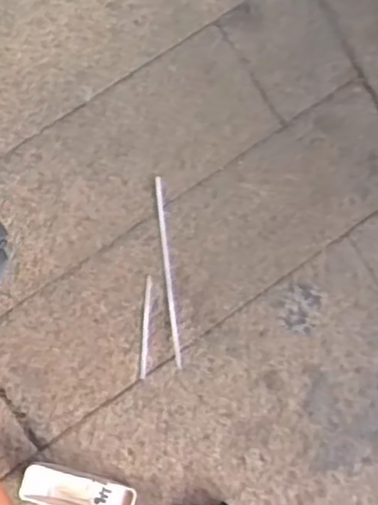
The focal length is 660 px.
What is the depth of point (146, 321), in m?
0.504
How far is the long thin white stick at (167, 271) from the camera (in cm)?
50.9
